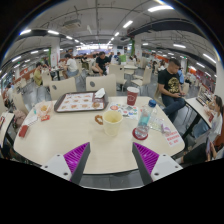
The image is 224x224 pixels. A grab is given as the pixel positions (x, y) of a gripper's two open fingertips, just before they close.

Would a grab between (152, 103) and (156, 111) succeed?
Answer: Yes

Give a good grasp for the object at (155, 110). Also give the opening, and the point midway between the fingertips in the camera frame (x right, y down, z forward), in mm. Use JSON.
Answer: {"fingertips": [[143, 105], [156, 107]], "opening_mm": 64, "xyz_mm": [163, -23, 353]}

